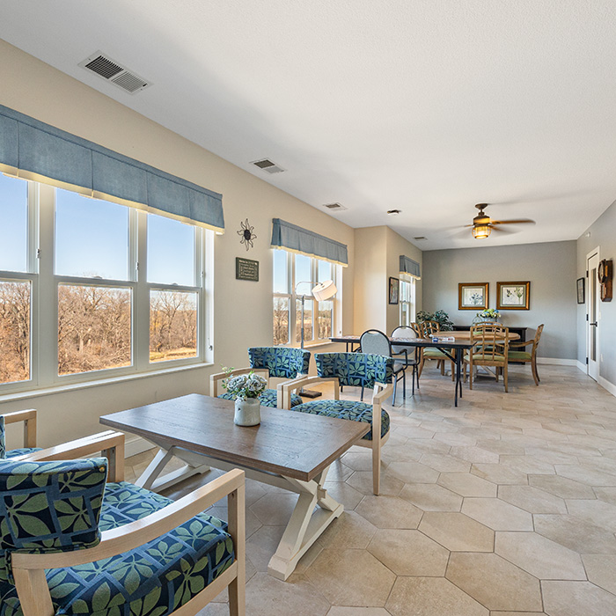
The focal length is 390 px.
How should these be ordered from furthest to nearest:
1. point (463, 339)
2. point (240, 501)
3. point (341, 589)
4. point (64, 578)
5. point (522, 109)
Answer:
point (463, 339)
point (522, 109)
point (341, 589)
point (240, 501)
point (64, 578)

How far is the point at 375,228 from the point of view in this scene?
6.87m

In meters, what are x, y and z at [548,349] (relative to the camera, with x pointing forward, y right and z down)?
(8.58, 5.33, 0.93)

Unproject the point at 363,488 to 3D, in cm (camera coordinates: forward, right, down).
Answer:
(252, 36, 118)

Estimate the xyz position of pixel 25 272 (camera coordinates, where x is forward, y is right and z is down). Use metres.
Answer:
(2.46, -1.80, -0.23)

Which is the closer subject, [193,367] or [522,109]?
[522,109]

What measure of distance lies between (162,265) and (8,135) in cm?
140

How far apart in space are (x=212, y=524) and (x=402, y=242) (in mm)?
7249

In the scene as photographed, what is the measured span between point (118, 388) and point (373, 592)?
224 cm

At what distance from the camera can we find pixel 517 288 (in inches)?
348

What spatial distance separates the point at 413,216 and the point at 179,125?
4023 millimetres

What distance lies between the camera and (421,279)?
31.3ft

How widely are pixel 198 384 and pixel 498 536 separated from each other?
104 inches

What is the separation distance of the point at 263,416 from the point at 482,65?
2.50 m

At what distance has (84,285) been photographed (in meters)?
2.80

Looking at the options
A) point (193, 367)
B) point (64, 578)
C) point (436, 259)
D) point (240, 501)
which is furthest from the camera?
point (436, 259)

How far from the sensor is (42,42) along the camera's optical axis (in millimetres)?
2223

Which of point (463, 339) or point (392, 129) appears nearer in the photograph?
point (392, 129)

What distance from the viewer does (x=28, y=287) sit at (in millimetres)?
2479

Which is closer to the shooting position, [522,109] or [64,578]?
[64,578]

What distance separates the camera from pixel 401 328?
212 inches

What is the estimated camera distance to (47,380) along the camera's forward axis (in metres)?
2.56

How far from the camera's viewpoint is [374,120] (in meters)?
3.05
